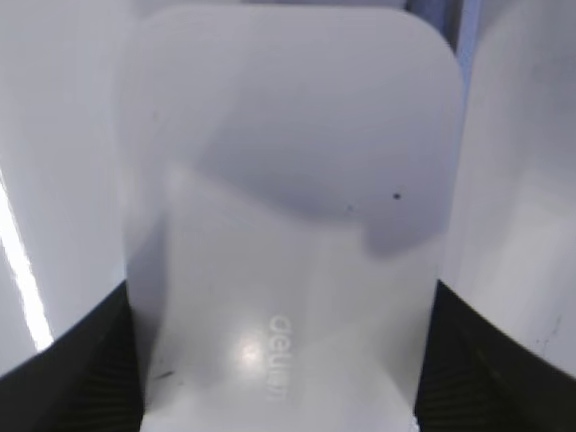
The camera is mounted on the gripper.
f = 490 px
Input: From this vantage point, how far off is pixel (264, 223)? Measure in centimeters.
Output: 8.9
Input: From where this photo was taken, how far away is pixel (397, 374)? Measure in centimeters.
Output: 10.4
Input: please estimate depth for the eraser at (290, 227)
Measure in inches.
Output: 3.5
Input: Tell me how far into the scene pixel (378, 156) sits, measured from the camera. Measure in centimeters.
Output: 8.6
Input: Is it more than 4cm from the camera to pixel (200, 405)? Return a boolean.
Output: True
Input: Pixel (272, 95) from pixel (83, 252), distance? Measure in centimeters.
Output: 11.5
